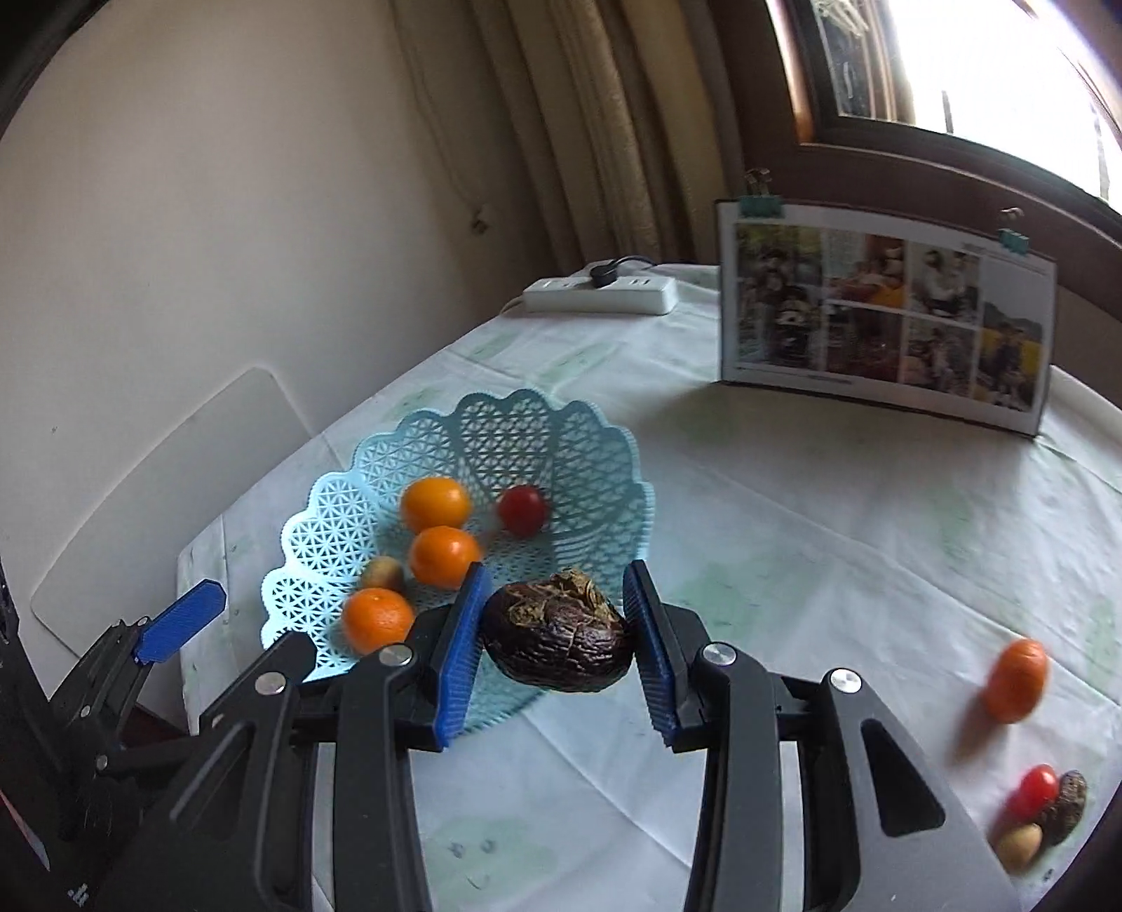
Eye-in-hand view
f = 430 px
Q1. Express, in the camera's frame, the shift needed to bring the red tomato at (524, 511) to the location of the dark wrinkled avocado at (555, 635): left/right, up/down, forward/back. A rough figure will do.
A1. 18 millimetres to the right, then 13 millimetres down, then 146 millimetres back

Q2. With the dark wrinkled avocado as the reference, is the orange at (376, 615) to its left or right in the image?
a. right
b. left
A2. b

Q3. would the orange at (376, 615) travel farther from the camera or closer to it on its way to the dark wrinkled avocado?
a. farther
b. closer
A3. b

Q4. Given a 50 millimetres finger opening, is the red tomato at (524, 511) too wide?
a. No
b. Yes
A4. a

